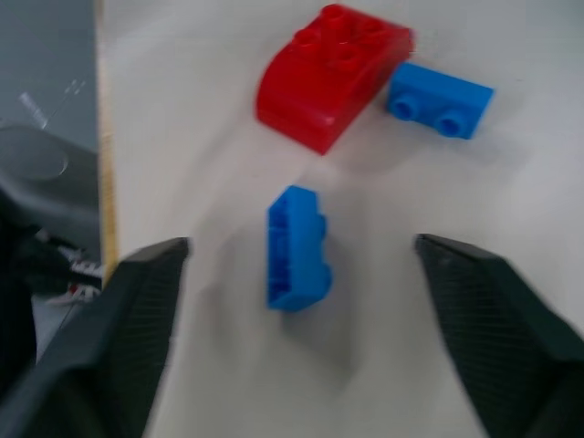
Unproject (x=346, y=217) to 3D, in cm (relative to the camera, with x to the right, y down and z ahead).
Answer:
(1.9, 0.0, 11.5)

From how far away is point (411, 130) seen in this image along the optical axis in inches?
4.97

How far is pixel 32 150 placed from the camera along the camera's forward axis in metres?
0.34

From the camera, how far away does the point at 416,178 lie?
118mm

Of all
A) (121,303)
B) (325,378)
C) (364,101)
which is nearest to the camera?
(121,303)

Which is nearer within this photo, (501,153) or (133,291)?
(133,291)

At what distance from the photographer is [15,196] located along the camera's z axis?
30.3cm

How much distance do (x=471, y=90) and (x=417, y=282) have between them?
0.200 feet

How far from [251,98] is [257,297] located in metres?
0.08

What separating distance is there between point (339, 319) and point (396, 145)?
63 millimetres

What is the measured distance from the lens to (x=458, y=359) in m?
0.08

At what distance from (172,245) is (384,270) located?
59mm

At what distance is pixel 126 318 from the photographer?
61mm

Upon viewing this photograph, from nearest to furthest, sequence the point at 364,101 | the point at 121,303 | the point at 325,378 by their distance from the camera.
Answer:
the point at 121,303 → the point at 325,378 → the point at 364,101

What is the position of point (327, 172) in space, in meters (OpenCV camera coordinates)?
(0.014, -0.016, 0.124)

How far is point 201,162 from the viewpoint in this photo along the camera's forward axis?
0.13m

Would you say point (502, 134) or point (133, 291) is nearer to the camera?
point (133, 291)

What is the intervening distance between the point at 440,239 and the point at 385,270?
0.02 m

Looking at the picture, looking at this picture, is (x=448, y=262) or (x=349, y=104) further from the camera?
(x=349, y=104)

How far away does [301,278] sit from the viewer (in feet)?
0.30

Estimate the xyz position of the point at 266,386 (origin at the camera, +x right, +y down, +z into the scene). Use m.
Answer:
(-0.005, 0.044, 0.095)

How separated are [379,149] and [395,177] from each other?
13 mm

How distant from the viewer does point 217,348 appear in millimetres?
100
